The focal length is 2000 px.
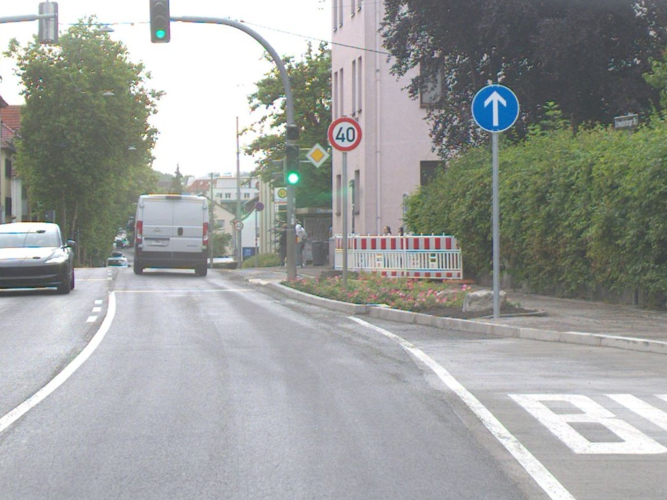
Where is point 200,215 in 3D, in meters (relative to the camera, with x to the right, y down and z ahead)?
(-3.63, -0.95, 54.89)

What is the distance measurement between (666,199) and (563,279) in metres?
7.56

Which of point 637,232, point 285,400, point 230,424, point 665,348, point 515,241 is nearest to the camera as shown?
point 230,424

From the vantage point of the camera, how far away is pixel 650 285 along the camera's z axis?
92.9 feet

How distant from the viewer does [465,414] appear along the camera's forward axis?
1480cm

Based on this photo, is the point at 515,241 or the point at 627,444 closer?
the point at 627,444

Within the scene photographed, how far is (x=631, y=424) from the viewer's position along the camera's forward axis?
46.5 feet

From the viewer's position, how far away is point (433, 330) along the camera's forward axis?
25397 millimetres

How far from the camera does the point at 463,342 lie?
23110 mm

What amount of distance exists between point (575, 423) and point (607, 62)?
29.1 m

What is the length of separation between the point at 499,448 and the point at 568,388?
4.52m

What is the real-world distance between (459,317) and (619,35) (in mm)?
18198

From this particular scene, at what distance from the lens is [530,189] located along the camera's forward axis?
34.8 meters

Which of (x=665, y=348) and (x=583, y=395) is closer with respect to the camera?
(x=583, y=395)

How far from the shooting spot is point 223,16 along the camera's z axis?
148 feet

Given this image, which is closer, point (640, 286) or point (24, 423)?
point (24, 423)

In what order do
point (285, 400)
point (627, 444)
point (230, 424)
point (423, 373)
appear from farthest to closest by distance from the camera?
point (423, 373) > point (285, 400) > point (230, 424) > point (627, 444)

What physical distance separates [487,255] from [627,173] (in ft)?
41.9

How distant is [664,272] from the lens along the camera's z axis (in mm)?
27362

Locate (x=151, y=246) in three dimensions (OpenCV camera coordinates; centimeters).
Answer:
(-502, -9, 5508)

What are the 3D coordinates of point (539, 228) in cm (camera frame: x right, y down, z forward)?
(365, -39, 3567)

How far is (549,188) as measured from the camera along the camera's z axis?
110 ft

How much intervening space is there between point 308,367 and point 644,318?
7935mm
